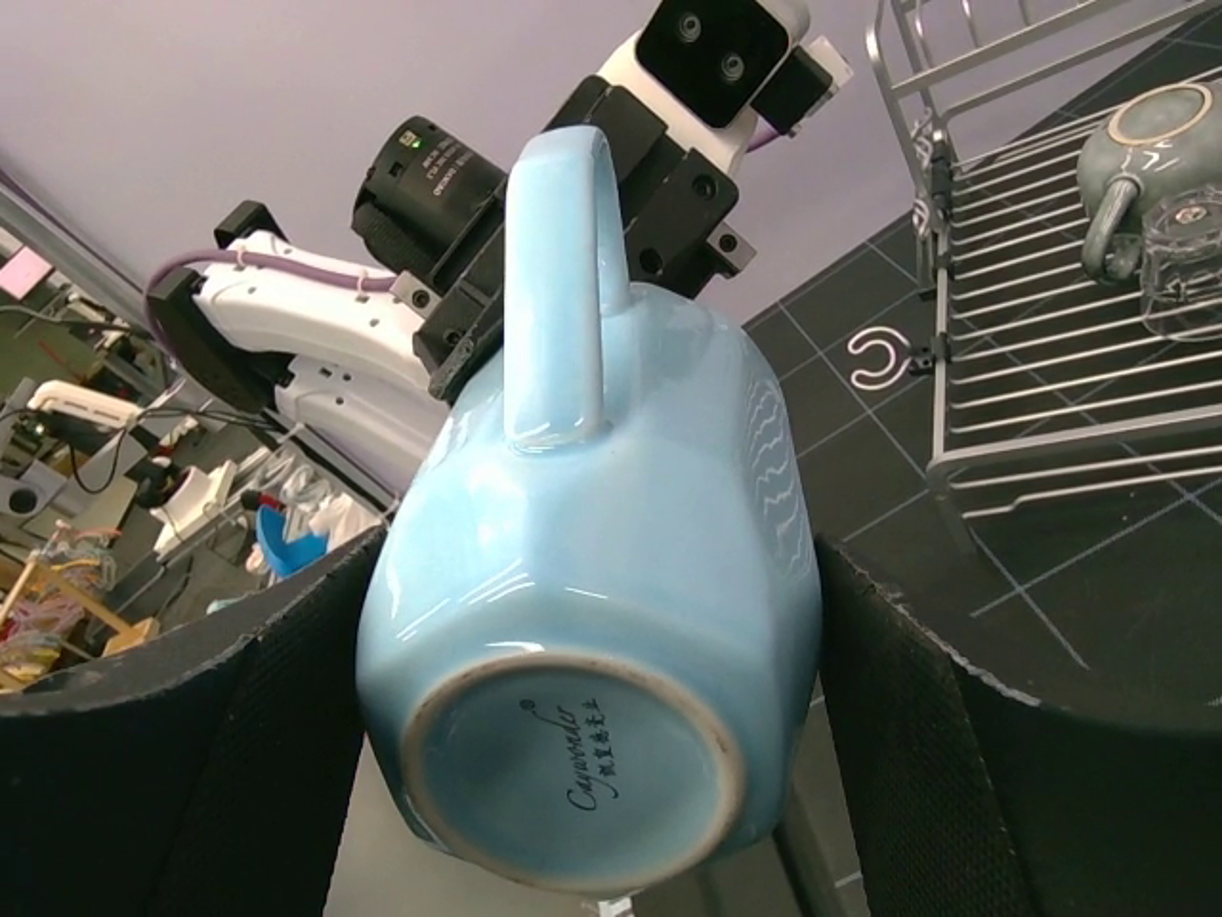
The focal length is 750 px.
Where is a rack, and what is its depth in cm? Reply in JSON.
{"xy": [1066, 392], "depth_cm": 52.4}
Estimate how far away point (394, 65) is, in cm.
64.9
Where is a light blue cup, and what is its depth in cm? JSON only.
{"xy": [587, 650], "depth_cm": 9.1}
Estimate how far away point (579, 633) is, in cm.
9.2
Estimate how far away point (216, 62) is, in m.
0.628
